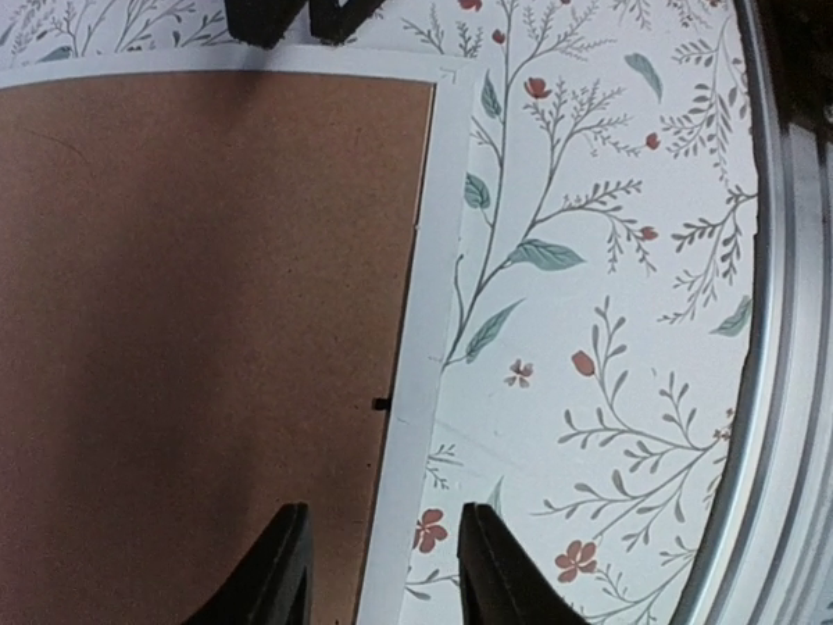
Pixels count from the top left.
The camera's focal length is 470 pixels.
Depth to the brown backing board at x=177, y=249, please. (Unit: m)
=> 0.173
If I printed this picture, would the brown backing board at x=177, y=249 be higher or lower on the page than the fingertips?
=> higher
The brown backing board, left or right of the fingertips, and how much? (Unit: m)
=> 0.082 to the left
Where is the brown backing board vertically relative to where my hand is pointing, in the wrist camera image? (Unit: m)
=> 0.025 up
